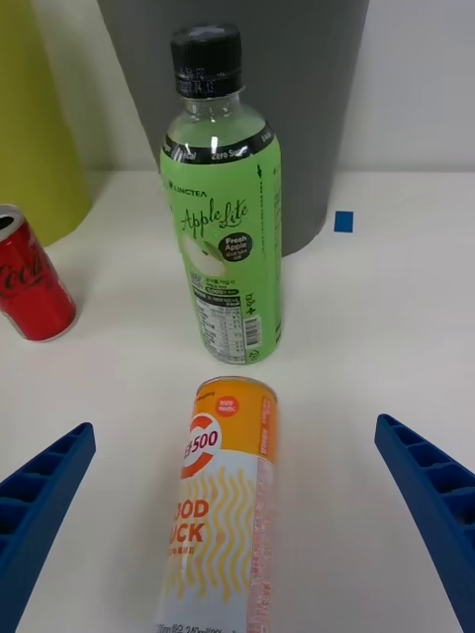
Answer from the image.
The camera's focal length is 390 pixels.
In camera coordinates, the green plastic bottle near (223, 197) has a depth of 18.5 cm.
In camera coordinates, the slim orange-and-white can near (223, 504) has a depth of 18.4 cm.
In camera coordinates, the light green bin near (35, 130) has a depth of 35.4 cm.
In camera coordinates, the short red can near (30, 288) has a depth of 28.9 cm.
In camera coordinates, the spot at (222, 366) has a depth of 29.9 cm.
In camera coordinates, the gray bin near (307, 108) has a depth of 26.8 cm.
